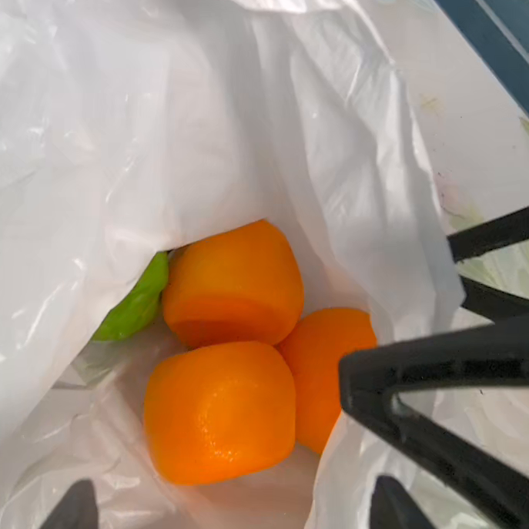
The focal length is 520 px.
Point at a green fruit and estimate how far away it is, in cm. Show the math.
Location: (128, 326)
Endpoints: (111, 341), (168, 270)
Apparent size = √((168 - 111)² + (341 - 270)²) = 91 px
Actual size ≈ 4.5 cm
Depth = focal length · actual size / apparent size = 520 · 4.5 / 91 = 25.7 cm
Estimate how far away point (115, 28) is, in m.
0.150
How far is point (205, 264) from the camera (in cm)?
25.9
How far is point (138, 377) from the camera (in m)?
0.274
